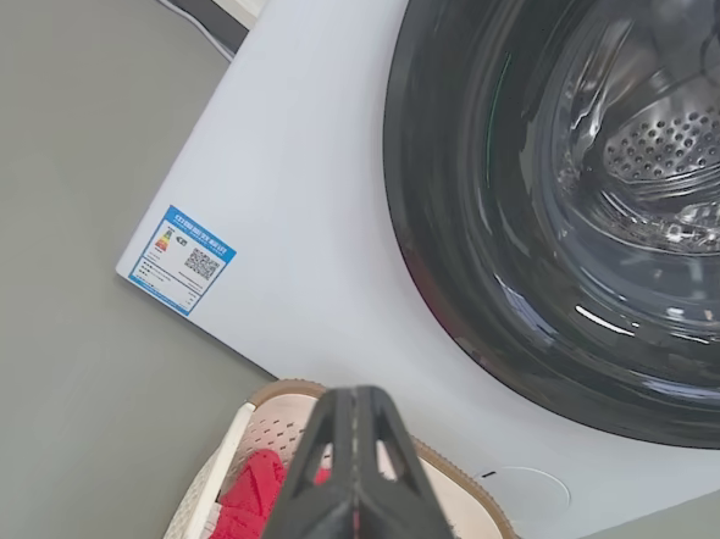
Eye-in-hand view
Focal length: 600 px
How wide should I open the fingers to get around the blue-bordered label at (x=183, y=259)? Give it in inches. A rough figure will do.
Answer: 3 inches
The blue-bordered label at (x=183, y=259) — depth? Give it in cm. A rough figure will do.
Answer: I'd say 56 centimetres.
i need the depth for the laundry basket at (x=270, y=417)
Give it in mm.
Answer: Approximately 512 millimetres.
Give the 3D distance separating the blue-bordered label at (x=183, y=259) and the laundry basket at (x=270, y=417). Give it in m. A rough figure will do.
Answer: Close to 0.18 metres.
